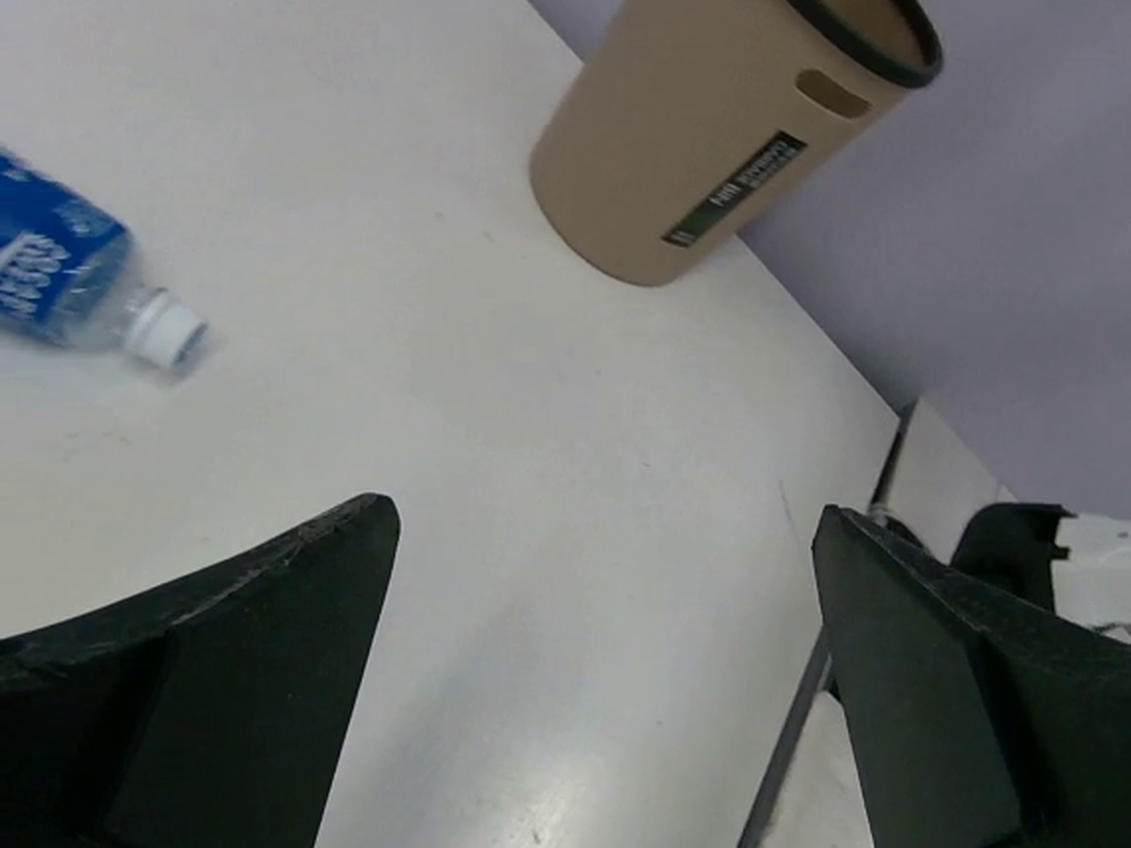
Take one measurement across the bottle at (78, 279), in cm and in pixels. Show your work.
True size: about 5.9 cm
Edges: (41, 339), (115, 222)
Size in pixels = sqrt((115 - 41)^2 + (339 - 222)^2) = 138 px
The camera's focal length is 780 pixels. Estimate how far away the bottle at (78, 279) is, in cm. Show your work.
Distance from the camera = focal length * true size / size in pixels = 780 * 5.9 / 138 = 33.3 cm
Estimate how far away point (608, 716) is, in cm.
43.2
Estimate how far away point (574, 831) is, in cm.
39.1
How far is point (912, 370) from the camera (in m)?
0.797
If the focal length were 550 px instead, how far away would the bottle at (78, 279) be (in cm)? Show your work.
Distance from the camera = focal length * true size / size in pixels = 550 * 5.9 / 138 = 23.5 cm
